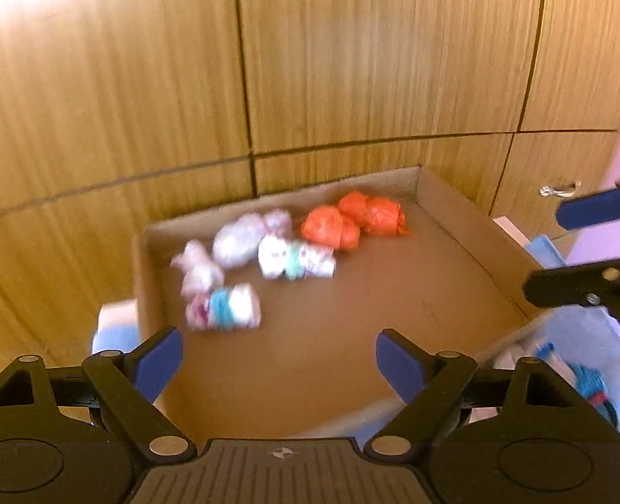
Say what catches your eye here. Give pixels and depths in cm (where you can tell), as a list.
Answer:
- pale patterned bundles (250,236): 33.5 cm
- cardboard box (449,203): 37.5 cm
- teal band (225,307)

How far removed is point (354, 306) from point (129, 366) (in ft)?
0.81

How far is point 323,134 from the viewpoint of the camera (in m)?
0.34

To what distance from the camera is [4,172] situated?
0.26 metres

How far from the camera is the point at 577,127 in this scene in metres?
0.44

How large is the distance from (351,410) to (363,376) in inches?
1.18

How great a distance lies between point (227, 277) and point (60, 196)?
0.593 feet

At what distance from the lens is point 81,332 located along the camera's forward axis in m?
0.42

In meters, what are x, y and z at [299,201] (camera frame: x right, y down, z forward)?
(-0.010, -0.050, 0.374)

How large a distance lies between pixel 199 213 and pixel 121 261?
113 millimetres

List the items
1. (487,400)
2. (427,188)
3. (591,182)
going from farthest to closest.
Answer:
(591,182)
(427,188)
(487,400)

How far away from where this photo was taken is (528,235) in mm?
582

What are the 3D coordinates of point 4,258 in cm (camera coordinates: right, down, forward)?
(-33.1, 0.9, 31.1)

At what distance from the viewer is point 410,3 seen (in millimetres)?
274

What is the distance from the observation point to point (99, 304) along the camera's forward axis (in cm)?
39.9

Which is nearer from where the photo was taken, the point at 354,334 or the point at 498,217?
the point at 354,334

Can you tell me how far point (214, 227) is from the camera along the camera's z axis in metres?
0.35

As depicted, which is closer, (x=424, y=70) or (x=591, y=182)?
(x=424, y=70)
